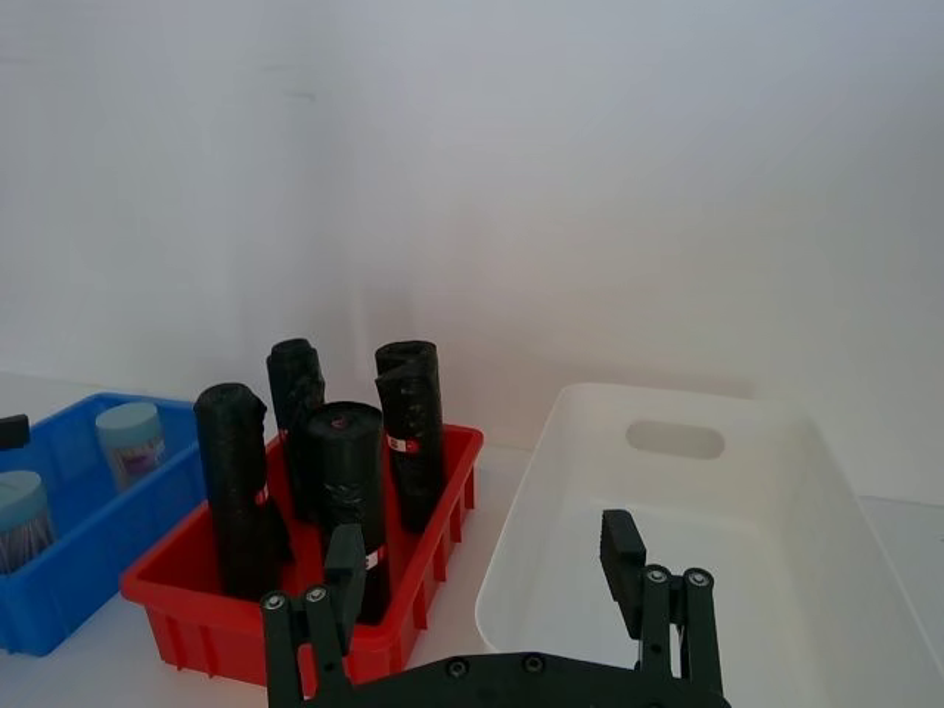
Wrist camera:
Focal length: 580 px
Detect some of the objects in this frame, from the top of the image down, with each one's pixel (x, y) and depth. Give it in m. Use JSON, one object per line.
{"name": "black plastic bag roll", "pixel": [297, 382], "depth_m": 0.450}
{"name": "black plastic bag roll", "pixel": [407, 384], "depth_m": 0.430}
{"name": "black plastic bag roll", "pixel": [341, 456], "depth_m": 0.327}
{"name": "blue plastic bin", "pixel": [101, 531], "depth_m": 0.404}
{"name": "black plastic bag roll", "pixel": [251, 539], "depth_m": 0.392}
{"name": "white plastic bin", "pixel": [811, 611], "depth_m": 0.367}
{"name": "red plastic bin", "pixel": [193, 626], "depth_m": 0.343}

